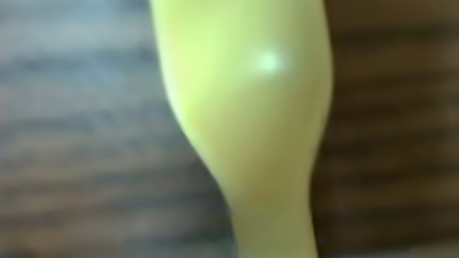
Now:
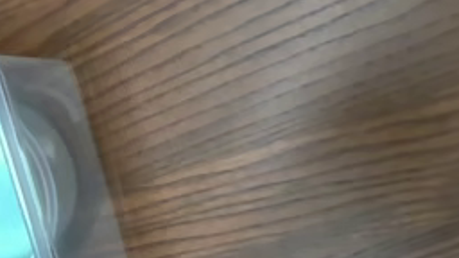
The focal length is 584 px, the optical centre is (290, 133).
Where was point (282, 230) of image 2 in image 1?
out of view
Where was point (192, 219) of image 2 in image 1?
out of view
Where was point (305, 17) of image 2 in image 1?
out of view
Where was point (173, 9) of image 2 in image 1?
out of view
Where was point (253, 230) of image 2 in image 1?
out of view
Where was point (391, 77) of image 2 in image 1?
out of view
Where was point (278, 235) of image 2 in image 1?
out of view
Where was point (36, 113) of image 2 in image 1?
out of view
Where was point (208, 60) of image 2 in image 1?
out of view
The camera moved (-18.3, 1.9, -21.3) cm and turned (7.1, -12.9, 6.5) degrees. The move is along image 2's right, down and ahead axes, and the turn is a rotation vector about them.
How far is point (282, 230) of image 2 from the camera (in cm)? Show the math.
Same point in image 1: out of view, so can't triangulate
Depth: about 34.2 cm
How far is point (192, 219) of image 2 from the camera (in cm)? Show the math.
Same point in image 1: out of view, so can't triangulate
Depth: about 34.8 cm
